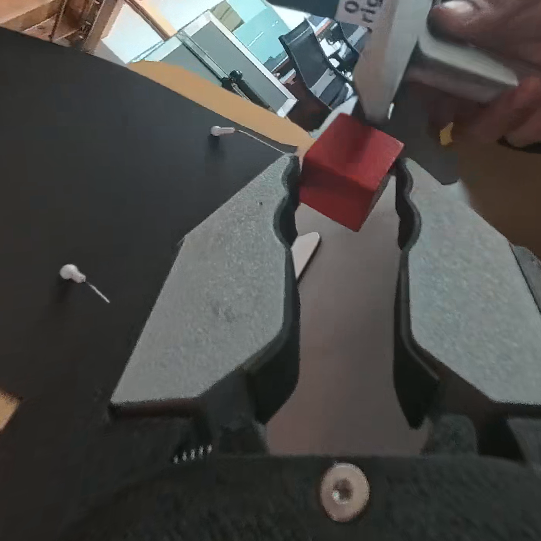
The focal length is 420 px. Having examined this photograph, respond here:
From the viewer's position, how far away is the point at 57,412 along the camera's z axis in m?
0.073

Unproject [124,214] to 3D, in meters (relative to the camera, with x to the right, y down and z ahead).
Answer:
(-0.113, -0.050, 0.364)

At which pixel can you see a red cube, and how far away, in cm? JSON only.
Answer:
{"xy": [349, 181], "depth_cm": 12.3}

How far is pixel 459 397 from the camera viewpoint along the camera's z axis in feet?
0.214

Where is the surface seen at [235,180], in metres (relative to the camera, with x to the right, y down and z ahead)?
(-0.030, -0.087, 0.393)

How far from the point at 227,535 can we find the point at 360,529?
0.015 m

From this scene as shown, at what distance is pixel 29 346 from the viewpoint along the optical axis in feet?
1.020

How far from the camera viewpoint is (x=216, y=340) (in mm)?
79

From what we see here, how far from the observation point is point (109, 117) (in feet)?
1.373

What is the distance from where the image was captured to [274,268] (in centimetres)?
9.0

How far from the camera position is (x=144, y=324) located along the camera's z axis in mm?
83

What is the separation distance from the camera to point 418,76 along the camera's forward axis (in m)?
0.140

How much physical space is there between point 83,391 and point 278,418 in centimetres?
25.2
